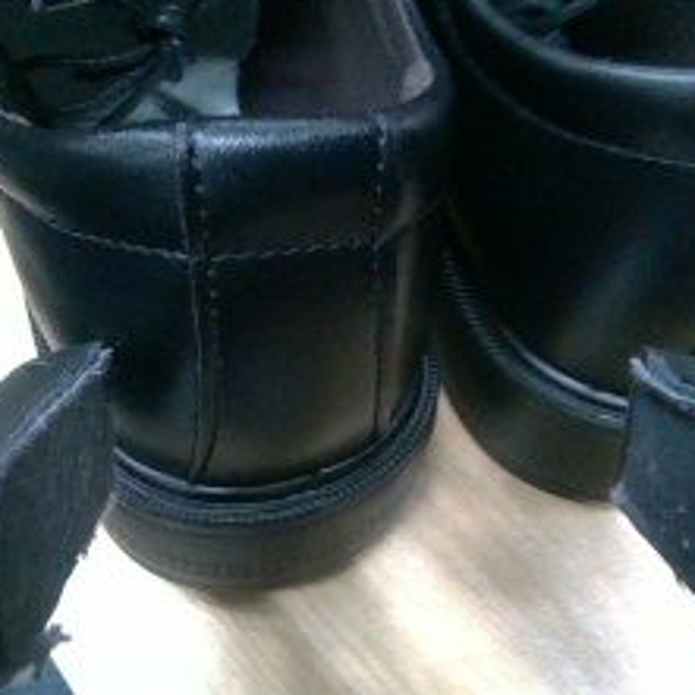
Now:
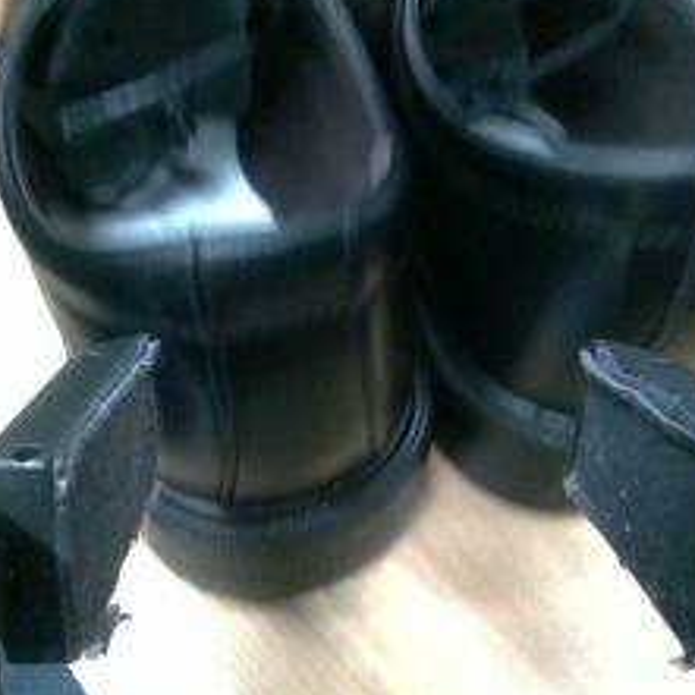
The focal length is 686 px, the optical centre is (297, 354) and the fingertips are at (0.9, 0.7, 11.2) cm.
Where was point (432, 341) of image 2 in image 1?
[463, 302]
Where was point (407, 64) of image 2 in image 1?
out of view
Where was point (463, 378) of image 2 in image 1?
[496, 347]
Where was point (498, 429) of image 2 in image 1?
[534, 405]
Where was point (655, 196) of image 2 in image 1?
out of view
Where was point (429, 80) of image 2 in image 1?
out of view
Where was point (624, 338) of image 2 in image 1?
out of view
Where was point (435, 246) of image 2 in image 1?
[474, 197]
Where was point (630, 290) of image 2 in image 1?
out of view
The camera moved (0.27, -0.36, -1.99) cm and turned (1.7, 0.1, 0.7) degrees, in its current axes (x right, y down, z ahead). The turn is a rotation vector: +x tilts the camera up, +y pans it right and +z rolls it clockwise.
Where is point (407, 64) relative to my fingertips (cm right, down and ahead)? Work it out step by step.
Match in image 1: out of view, so can't triangulate
Estimated depth ≈ 13.8 cm
Right of the camera = (x - centre x) · depth / focal length = (407 - 297) · 13.8 / 686 = 2.2 cm
Down from the camera = (y - centre y) · depth / focal length = (64 - 354) · 13.8 / 686 = -5.8 cm
Offset = (right, down, depth) - fingertips = (2.2, -5.8, 13.8) - (0.9, 0.7, 11.2) = (1.3, -6.5, 2.6) cm
Would the fingertips close on that exact spot? no
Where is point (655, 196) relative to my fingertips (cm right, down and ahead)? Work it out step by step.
Match in image 1: out of view, so can't triangulate
Estimated depth ≈ 11.0 cm
Right of the camera = (x - centre x) · depth / focal length = (655 - 297) · 11.0 / 686 = 5.7 cm
Down from the camera = (y - centre y) · depth / focal length = (196 - 354) · 11.0 / 686 = -2.5 cm
Offset = (right, down, depth) - fingertips = (5.7, -2.5, 11.0) - (0.9, 0.7, 11.2) = (4.8, -3.2, -0.2) cm
Would the fingertips close on that exact spot? no
